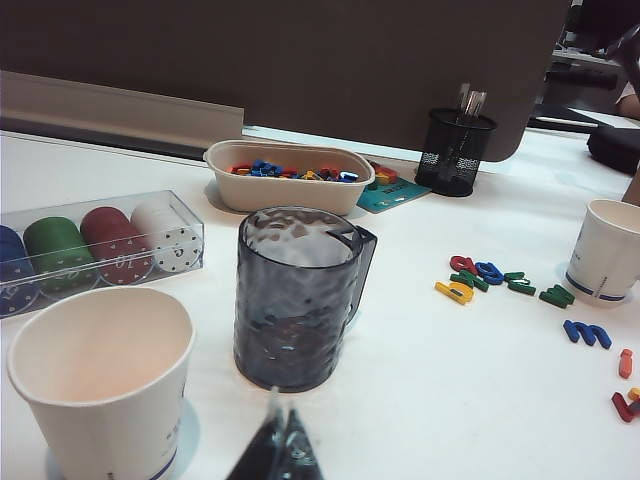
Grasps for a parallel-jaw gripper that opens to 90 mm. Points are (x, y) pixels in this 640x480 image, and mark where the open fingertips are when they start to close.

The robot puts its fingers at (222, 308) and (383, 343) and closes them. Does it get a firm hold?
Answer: No

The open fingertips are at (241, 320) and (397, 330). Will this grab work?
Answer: No

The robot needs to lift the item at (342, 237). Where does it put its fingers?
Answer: [[226, 266], [367, 283]]

